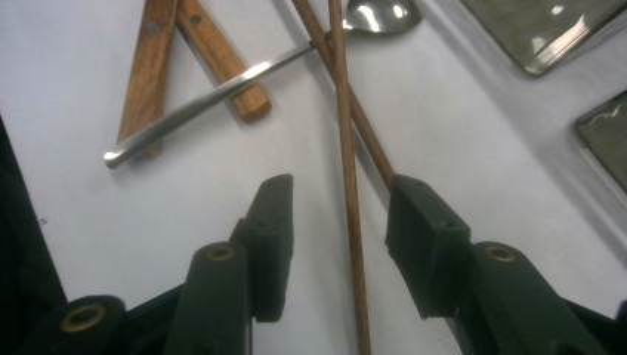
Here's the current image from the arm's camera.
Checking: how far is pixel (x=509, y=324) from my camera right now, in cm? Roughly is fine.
5 cm
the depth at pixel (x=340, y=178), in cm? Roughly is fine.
15 cm
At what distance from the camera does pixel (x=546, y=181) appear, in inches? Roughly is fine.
6 in
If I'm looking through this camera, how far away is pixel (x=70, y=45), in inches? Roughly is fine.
7 in
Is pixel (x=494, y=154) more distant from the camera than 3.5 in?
Yes
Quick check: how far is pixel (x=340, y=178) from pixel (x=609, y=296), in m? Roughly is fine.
0.13 m
